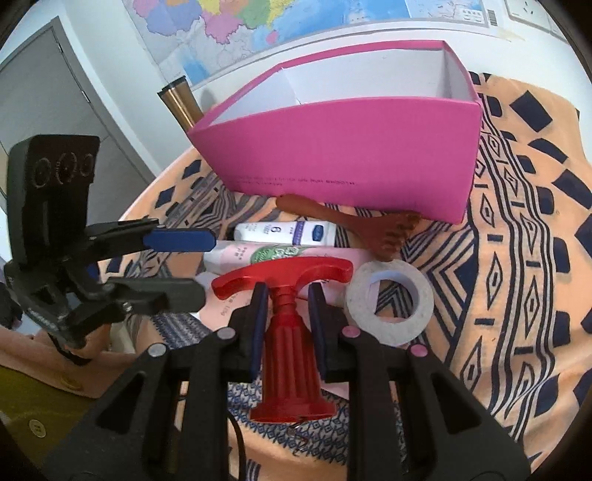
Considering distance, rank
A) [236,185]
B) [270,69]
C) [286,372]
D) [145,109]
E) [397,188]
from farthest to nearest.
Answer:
1. [145,109]
2. [270,69]
3. [236,185]
4. [397,188]
5. [286,372]

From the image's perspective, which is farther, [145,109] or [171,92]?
[145,109]

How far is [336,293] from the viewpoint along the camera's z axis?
0.14m

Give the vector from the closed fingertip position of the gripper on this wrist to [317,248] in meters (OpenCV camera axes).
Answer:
(0.022, -0.025, 0.041)

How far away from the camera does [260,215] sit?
0.25 metres

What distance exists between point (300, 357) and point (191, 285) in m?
0.06

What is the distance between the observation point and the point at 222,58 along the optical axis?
430 millimetres

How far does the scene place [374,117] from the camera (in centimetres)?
11.8

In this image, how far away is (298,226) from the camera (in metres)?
0.20

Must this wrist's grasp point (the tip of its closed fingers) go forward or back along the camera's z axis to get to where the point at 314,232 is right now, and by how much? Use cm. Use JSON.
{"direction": "forward", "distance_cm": 6.2}

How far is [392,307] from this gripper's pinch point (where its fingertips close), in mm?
70

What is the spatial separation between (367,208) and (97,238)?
227 mm

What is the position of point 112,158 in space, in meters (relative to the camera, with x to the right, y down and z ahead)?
(-1.081, -0.458, 1.048)

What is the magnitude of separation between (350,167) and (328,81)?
260 mm

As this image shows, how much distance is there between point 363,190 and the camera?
0.18 meters

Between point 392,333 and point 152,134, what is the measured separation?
4.343 ft

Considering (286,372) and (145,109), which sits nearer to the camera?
(286,372)

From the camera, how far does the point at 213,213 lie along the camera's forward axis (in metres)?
0.29

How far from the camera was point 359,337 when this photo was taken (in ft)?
0.24

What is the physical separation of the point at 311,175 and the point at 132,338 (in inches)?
10.57

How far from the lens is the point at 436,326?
11.1 centimetres

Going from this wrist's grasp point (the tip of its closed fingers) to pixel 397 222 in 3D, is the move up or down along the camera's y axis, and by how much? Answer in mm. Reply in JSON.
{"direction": "up", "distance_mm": 44}

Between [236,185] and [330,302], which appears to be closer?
[330,302]

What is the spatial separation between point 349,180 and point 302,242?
2.50 inches

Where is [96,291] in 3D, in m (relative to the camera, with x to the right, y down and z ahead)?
(-0.090, 0.028, 0.077)

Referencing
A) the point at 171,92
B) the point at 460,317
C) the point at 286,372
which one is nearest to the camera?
the point at 286,372

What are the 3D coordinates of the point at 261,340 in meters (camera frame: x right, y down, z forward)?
(-0.010, 0.042, 0.081)
